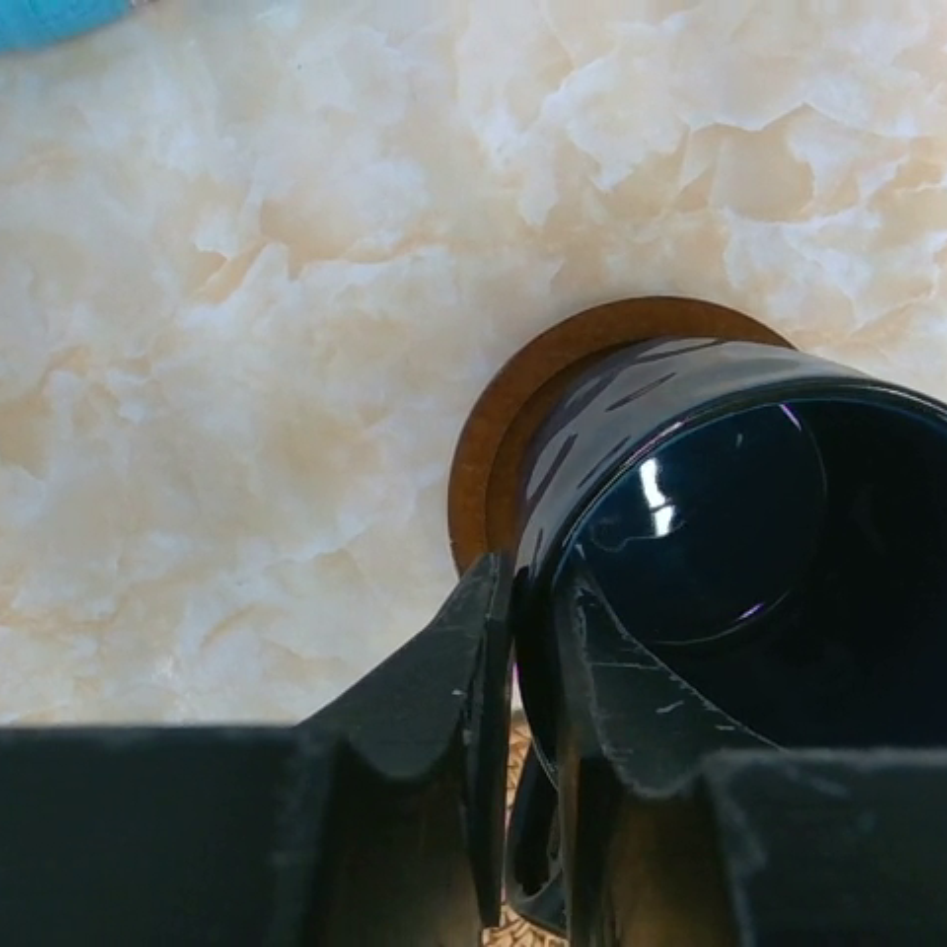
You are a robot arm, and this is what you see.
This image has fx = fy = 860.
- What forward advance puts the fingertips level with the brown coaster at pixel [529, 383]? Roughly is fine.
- around 3 in
